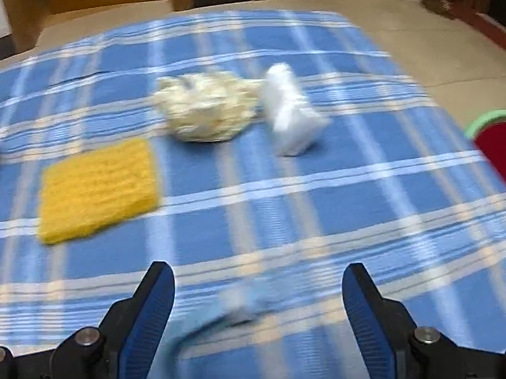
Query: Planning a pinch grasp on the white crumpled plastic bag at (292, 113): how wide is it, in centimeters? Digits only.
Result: 3.4
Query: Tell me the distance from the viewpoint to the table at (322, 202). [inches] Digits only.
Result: 8.3
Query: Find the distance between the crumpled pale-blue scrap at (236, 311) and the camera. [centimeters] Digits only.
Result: 15.0
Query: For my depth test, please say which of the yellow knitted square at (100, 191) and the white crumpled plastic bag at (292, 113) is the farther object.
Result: white crumpled plastic bag
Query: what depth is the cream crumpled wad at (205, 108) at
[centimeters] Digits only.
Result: 20.4
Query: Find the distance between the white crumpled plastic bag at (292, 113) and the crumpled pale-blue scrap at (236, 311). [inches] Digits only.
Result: 5.1
